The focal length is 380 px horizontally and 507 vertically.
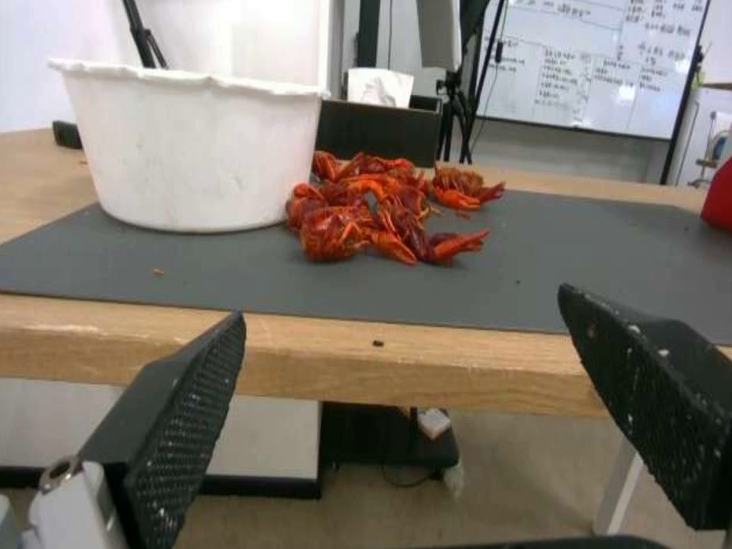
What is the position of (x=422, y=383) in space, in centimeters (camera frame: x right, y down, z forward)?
(2.8, 4.1, 18.8)

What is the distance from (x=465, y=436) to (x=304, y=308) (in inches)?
49.47

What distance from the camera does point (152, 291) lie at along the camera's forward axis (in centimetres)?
21.8

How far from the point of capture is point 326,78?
757 millimetres

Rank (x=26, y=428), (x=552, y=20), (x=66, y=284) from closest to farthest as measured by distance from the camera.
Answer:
(x=66, y=284) < (x=26, y=428) < (x=552, y=20)

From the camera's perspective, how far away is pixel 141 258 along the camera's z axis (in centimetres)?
25.5

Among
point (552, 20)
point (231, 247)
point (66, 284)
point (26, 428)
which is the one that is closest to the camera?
point (66, 284)

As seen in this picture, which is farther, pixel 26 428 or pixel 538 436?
pixel 538 436

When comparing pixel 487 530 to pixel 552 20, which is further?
pixel 552 20

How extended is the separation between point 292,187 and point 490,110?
2524 millimetres

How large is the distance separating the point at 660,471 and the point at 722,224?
603 millimetres

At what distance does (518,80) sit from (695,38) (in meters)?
1.212

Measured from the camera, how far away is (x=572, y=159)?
117.13 inches

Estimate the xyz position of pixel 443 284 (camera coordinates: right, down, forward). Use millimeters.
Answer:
(54, 5, 261)

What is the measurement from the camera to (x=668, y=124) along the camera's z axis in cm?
268.5

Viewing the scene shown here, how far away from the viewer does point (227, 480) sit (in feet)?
3.474

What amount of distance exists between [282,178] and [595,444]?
4.823 feet

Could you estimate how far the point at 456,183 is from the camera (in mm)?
466

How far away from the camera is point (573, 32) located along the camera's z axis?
245.5 centimetres

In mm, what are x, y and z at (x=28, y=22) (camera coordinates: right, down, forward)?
(-638, -358, 713)

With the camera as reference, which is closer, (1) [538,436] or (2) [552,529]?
(2) [552,529]

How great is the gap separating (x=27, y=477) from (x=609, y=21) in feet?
10.990

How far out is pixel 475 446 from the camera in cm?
129.9
